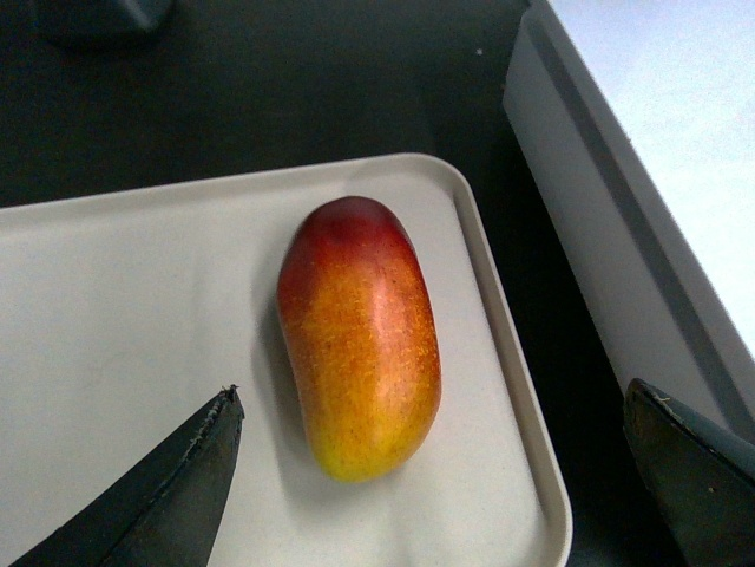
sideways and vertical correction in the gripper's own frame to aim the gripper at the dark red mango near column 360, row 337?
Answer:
left: 1 in and down: 1 in
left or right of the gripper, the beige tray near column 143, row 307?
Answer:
left
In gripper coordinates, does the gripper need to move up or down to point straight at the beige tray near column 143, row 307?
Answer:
down
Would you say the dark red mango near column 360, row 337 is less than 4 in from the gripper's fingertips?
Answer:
yes
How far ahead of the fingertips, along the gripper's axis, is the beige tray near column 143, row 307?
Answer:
5 in
